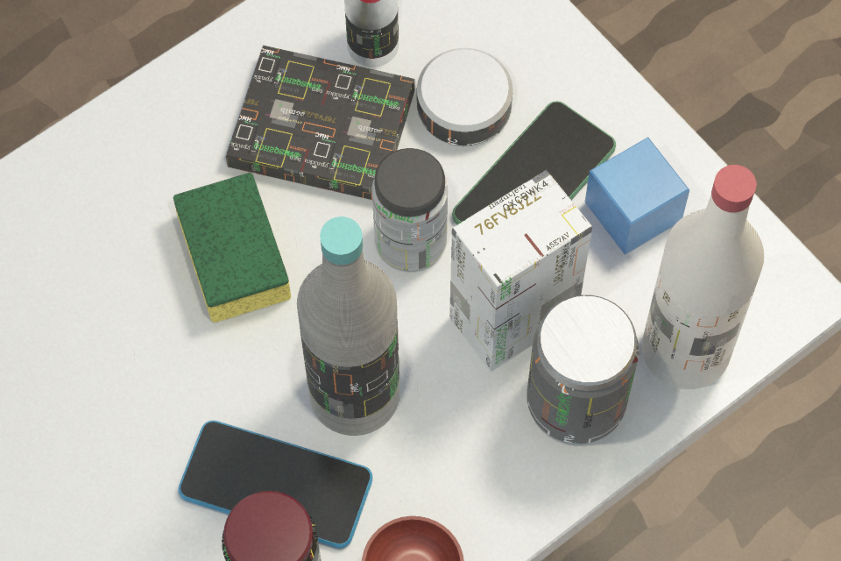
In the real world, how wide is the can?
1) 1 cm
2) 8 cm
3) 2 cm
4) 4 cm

2

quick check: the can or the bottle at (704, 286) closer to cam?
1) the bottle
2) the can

1

